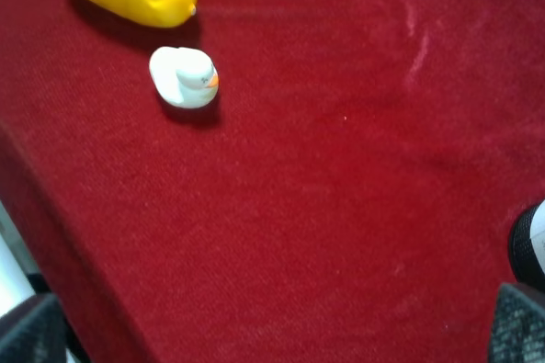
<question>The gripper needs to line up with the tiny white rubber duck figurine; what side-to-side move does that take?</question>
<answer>left by 2.0 inches</answer>
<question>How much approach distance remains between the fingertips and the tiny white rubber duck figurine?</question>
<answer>11.0 inches</answer>
